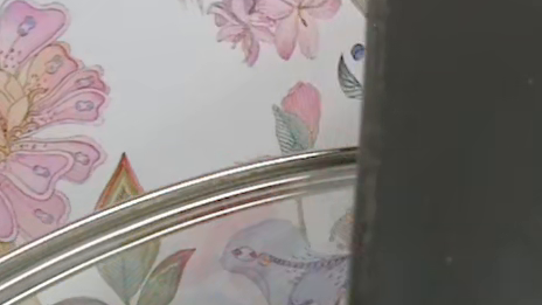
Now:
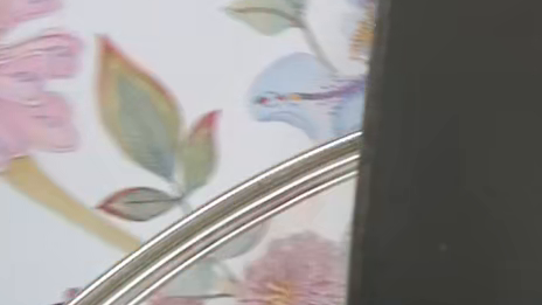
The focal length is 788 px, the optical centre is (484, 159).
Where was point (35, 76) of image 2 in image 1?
[50, 173]
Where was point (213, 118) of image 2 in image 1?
[187, 256]
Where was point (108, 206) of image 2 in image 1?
out of view
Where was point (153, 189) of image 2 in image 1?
out of view
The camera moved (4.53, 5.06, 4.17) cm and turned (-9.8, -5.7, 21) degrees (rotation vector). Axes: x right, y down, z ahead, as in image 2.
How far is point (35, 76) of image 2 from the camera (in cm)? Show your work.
Same point in image 1: (50, 173)
Lens distortion: small
Without the rotation = (50, 173) rotated by (9.8, 5.7, -21) degrees = (155, 177)
Disparity in x = 155 - 35 = 120 px
Pixels from centre = 155 - 484 = -329 px
Depth = (focal length * move right - pixels from centre * move ahead) / disparity = (788 * 4.53 - (-329) * 4.17) / 120 = (3569.64 - (-1371.93)) / 120 = 4941.57 / 120 = 41.2 cm
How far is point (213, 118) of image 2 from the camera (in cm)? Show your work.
Same point in image 1: (187, 256)
Lens distortion: small, but non-square pixels can throw off triangulation
Depth by eye ~ 48.8 cm
